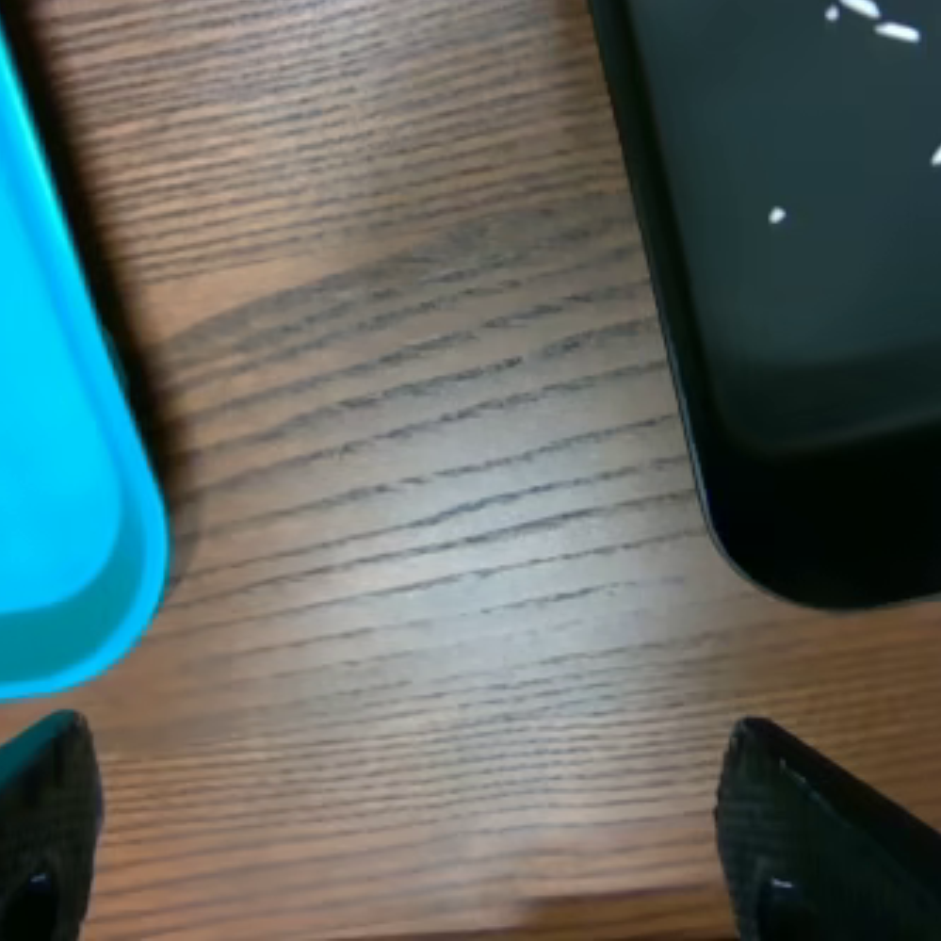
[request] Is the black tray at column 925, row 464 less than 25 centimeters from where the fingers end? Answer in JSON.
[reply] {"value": true}
